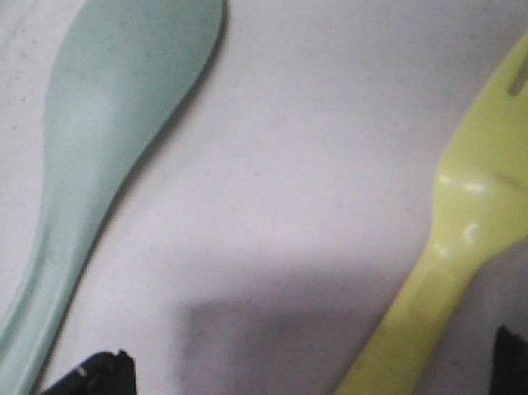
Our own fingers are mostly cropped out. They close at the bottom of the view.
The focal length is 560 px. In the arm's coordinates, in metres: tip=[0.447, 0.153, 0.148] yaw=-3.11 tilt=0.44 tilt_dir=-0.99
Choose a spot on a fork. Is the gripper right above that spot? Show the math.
Fork: pixel (513, 152)
Spot straight below the gripper: (331, 367)
Offset right in the image ≈ 0.042 m
Offset up in the image ≈ 0.049 m
Image right, in the arm's axes = (cos(yaw), sin(yaw)) = (cos(-3.11), sin(-3.11)) = (-1.000, -0.032)
Image up, in the arm's axes = (-sin(yaw), cos(yaw)) = (0.032, -1.000)
Move = offset right × image right + offset up × image up = 0.042 × (-1.000, -0.032) + 0.049 × (0.032, -1.000) = (-0.040, -0.050) m
Target = tip + move = (0.447, 0.153) + (-0.040, -0.050) = (0.407, 0.103) m
Length of the move = √((-0.040)² + (-0.050)²) = 0.064 m
Lined up (within 0.02 m)? 0.064 ≥ 0.02, so no
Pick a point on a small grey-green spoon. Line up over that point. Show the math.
Small grey-green spoon: pixel (137, 46)
Spot straight below the gripper: (331, 367)
Offset right in the image ≈ -0.039 m
Offset up in the image ≈ 0.076 m
Image right, in the arm's axes = (cos(yaw), sin(yaw)) = (cos(-3.11), sin(-3.11)) = (-1.000, -0.032)
Image up, in the arm's axes = (-sin(yaw), cos(yaw)) = (0.032, -1.000)
Move = offset right × image right + offset up × image up = -0.039 × (-1.000, -0.032) + 0.076 × (0.032, -1.000) = (0.041, -0.075) m
Target = tip + move = (0.447, 0.153) + (0.041, -0.075) = (0.488, 0.078) m
Length of the move = √(0.041² + (-0.075)²) = 0.085 m
Lined up before moving (within 0.02 m)? 0.085 ≥ 0.02, so no
